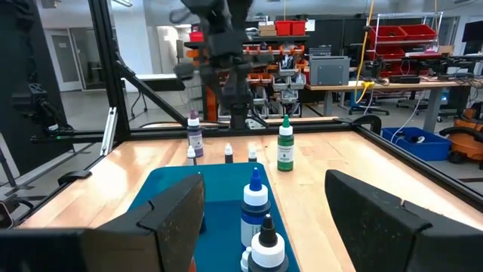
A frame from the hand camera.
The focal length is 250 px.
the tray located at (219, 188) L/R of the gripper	left
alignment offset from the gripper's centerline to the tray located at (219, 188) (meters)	0.052 left; 0.179 down
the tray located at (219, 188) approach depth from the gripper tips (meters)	0.274
